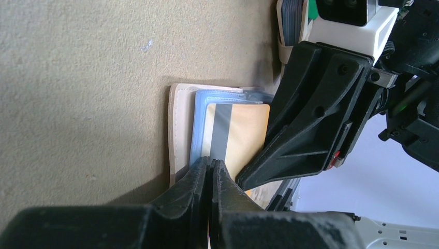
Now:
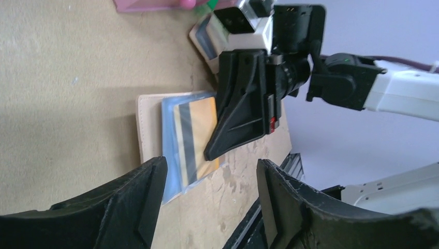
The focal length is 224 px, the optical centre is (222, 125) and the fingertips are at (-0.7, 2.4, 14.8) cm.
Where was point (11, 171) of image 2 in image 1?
[33, 200]
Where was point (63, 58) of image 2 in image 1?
[141, 3]
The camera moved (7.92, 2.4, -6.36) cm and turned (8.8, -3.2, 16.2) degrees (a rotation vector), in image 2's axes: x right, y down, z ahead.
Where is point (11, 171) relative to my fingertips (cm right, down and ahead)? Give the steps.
In image 1: (33, 200)
Lens distortion: small
With the camera's turn undone = (33, 200) rotated by (-8.8, 3.2, -16.2) degrees = (73, 288)
Parallax in y = 288 - 171 = 117 px
Pixels from centre = 288 - 125 = 163 px
Depth = (focal length × move down - pixels from centre × move ahead) / parallax = (224 × 2.4 - 163 × (-6.36)) / 117 = (537.6 - (-1036.68)) / 117 = 1574.28 / 117 = 13.5 cm
Right of the camera ≈ -12.9 cm
Down from the camera ≈ 2.8 cm
Offset = (right, down, depth) - fingertips = (-12.9, 2.8, 13.5) - (-0.7, 2.4, 14.8) = (-12.2, 0.4, -1.3) cm
If I closed now, would that point be between the fingertips? no
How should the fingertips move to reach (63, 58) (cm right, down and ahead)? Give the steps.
In image 1: (141, 3)
Lens distortion: small
With the camera's turn undone = (141, 3) rotated by (-8.8, 3.2, -16.2) degrees = (135, 69)
Parallax in x = 135 - 63 = 72 px
Pixels from centre = 135 - 222 = -87 px
Depth = (focal length × move right - pixels from centre × move ahead) / parallax = (224 × 7.92 - (-87) × (-6.36)) / 72 = (1774.08 - 553.32) / 72 = 1220.76 / 72 = 17.0 cm
Right of the camera = (x - centre x) × depth / focal length = (63 - 222) × 17.0 / 224 = -12.1 cm
Down from the camera = (y - centre y) × depth / focal length = (58 - 125) × 17.0 / 224 = -5.1 cm
Offset = (right, down, depth) - fingertips = (-12.1, -5.1, 17.0) - (-0.7, 2.4, 14.8) = (-11.4, -7.5, 2.2) cm
If I closed now, would that point be between the fingertips? no
